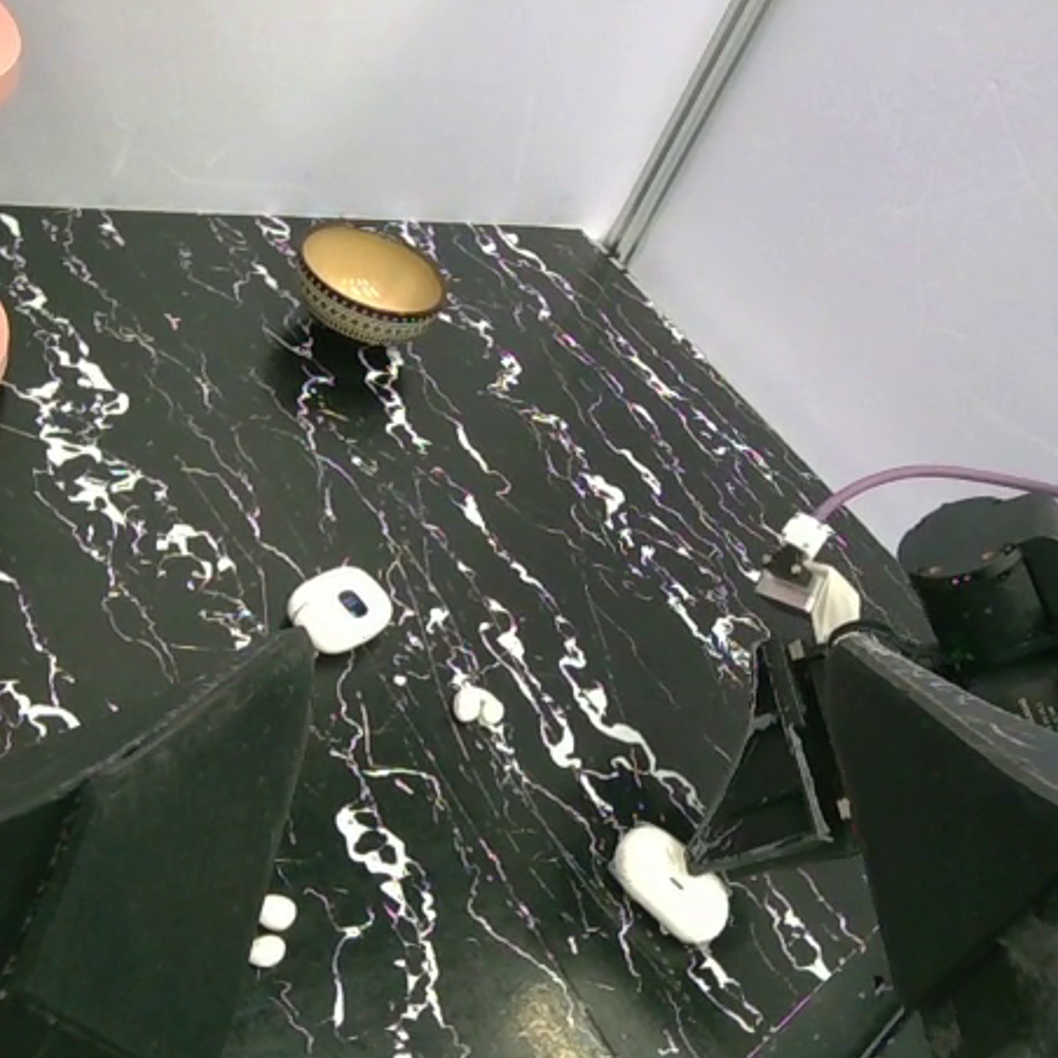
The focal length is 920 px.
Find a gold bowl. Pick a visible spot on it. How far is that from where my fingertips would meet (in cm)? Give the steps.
Where the fingertips would meet: pixel (567, 651), depth ≈ 14.9 cm
Gold bowl: pixel (375, 291), depth ≈ 68.5 cm
Forward = object depth - fingertip depth = 68.5 - 14.9 = 53.6 cm
Right of the fingertips ≈ -15.1 cm
Down from the fingertips ≈ -20.1 cm
Total distance = √(forward² + right² + down²) = √(53.6² + (-15.1)² + (-20.1)²) = 59.2 cm
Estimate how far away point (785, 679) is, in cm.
45.1
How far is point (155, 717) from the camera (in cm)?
10.2
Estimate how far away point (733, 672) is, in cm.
63.1
